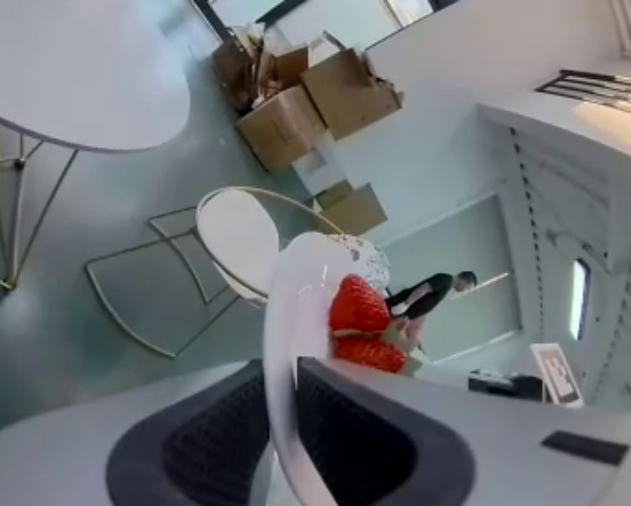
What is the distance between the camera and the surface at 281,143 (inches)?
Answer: 91.6 in
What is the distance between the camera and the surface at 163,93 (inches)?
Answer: 14.9 in
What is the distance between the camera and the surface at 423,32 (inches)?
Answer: 100.4 in
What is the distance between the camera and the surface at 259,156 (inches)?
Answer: 94.7 in
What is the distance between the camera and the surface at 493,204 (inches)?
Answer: 146.2 in
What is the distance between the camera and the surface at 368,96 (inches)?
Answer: 97.5 in
